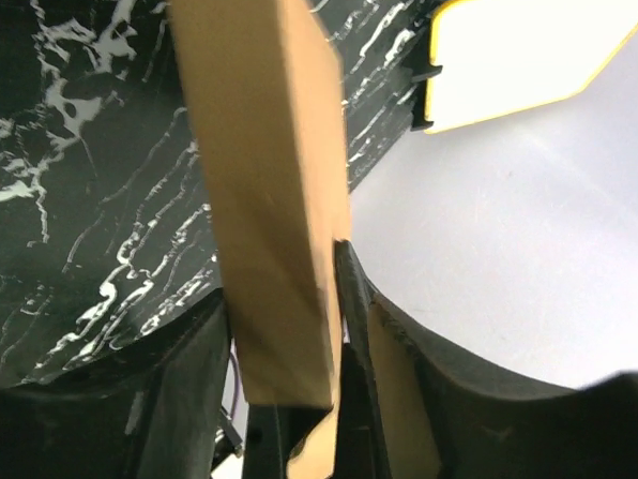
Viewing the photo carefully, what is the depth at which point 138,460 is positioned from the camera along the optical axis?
6.8 cm

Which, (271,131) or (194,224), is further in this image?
(194,224)

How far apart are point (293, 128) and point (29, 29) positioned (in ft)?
0.385

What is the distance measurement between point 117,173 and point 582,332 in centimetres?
64.6

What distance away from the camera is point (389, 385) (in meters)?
0.115

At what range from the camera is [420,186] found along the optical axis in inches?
26.33

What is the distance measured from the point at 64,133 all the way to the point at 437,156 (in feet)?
1.843

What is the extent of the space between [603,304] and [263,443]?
60.3 cm

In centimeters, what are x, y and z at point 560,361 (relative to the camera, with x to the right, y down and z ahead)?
(35.4, 17.9, 62.1)

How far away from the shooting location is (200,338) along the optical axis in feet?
0.350

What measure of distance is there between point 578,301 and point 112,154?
0.637m

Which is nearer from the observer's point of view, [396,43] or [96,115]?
[96,115]

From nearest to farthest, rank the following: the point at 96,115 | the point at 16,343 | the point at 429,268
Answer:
the point at 96,115, the point at 16,343, the point at 429,268

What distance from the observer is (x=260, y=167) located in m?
0.120

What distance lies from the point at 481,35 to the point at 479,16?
0.110ft

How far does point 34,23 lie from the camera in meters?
0.151

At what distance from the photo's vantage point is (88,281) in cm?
29.6

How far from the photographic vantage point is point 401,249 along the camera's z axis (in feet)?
2.235

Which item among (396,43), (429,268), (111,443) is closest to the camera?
(111,443)

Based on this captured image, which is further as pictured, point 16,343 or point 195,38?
point 16,343

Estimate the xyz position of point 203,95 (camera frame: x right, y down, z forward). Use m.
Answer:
(-0.031, -0.039, 0.113)

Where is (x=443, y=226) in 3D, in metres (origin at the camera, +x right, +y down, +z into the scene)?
(0.194, -0.020, 0.662)

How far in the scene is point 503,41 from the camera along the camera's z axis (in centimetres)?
40.7
